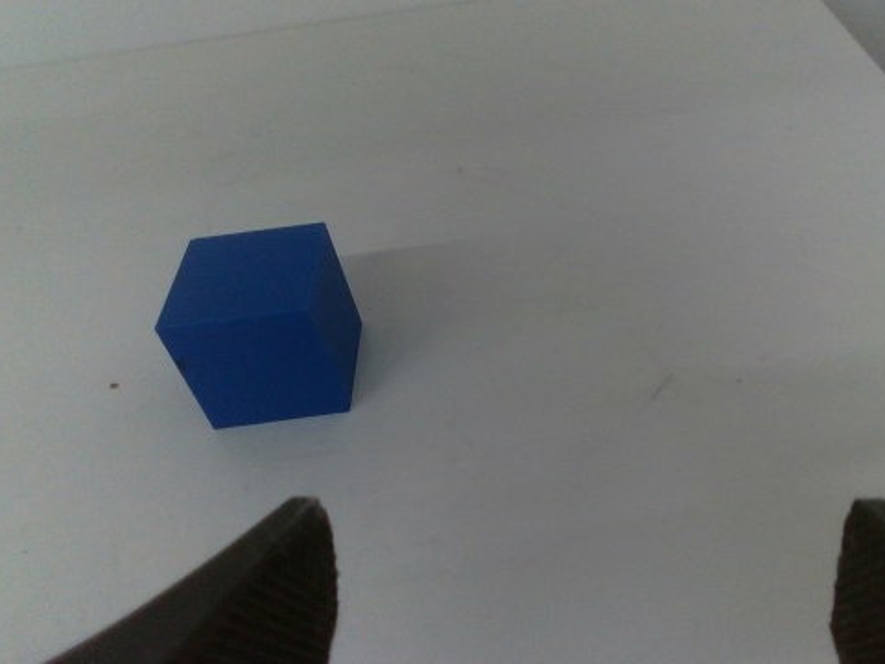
open gripper how much for the blue cube (m)? Leave out the unit.
0.075

